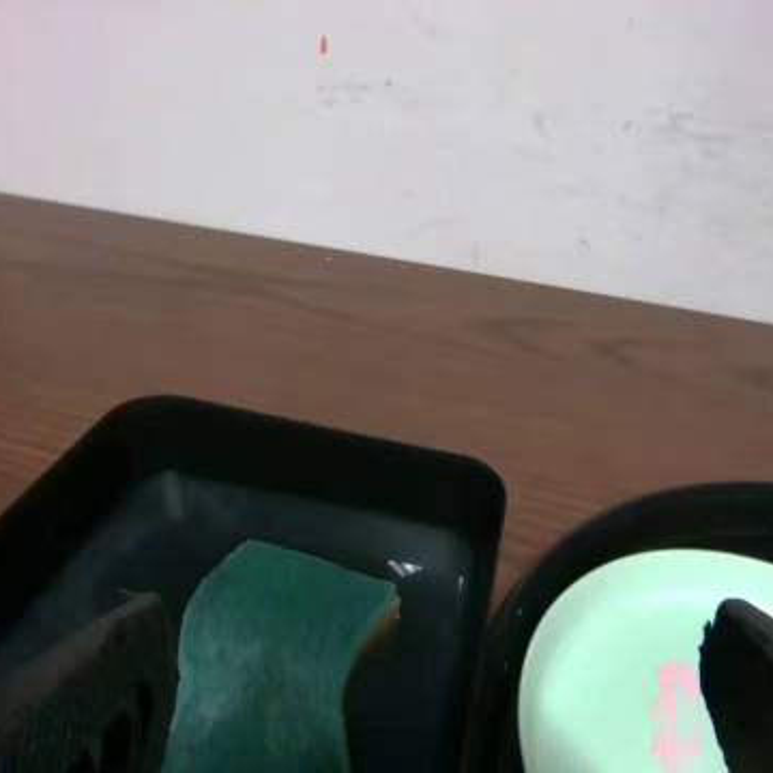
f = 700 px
**What lateral correction lines the TCP up with the rectangular black tray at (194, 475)?**
4.8 in to the left

**Is it a move to the right to line the TCP up with the teal sponge? Yes or no?**
No

